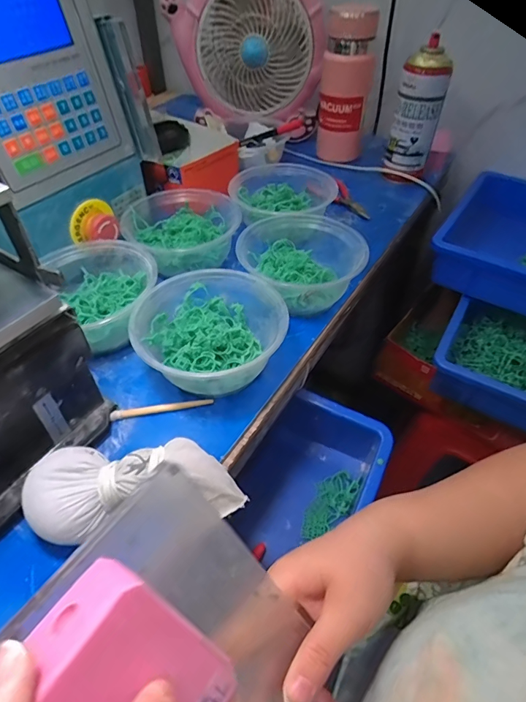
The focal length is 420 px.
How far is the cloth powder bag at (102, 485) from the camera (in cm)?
30.7
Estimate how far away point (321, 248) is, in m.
0.44
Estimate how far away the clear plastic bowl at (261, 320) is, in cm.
39.9
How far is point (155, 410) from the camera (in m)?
0.37
